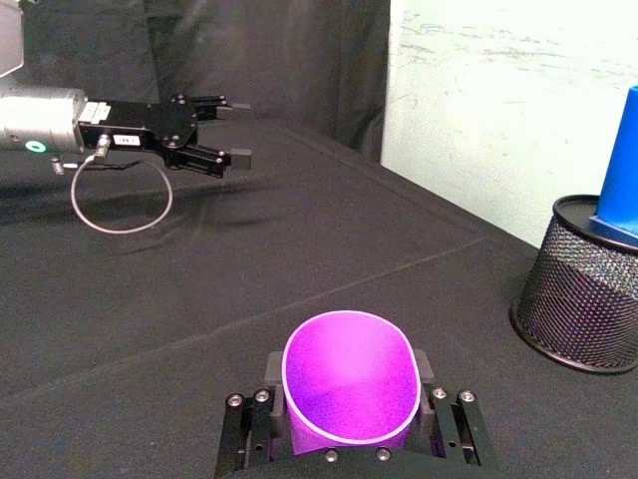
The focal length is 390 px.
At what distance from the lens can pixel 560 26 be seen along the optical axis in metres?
0.598

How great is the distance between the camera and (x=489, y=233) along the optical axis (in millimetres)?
439

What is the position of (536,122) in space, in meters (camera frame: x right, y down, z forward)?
(0.372, -0.201, 0.663)

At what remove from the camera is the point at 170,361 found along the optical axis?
0.873ft

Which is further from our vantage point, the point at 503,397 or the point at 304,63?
the point at 304,63

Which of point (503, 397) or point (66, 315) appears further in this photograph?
point (66, 315)

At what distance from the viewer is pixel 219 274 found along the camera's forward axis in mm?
355

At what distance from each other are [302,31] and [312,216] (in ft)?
1.733

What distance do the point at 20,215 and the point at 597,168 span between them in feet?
2.558

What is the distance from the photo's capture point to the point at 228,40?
2.509ft

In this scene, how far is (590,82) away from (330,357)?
25.05 inches

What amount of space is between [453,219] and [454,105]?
0.454 metres

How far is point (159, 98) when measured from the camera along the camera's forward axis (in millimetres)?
757

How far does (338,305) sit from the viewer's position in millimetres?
326

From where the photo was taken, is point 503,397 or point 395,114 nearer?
point 503,397

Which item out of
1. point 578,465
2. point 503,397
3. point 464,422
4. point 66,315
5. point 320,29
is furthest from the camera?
point 320,29

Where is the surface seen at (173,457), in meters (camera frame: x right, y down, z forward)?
(-0.078, 0.117, 0.209)

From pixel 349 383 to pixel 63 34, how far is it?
0.750 m

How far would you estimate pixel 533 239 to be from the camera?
2.344ft

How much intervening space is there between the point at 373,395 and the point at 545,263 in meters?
0.179

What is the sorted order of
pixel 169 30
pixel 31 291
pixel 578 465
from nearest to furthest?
pixel 578 465 → pixel 31 291 → pixel 169 30

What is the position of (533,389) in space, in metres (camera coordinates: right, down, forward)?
(0.142, 0.099, 0.256)

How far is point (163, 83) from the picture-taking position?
75.1 cm
